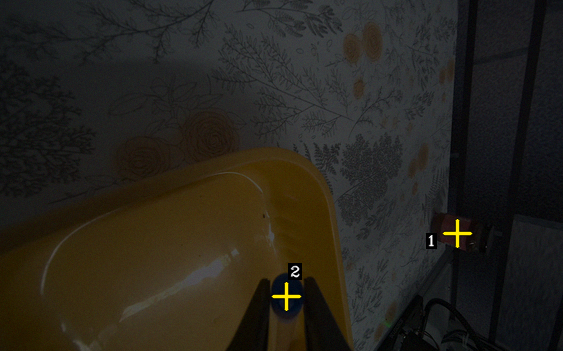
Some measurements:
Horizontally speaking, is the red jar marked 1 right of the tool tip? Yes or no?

yes

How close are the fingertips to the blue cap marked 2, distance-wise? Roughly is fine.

around 14 mm

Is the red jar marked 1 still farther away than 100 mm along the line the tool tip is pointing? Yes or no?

yes

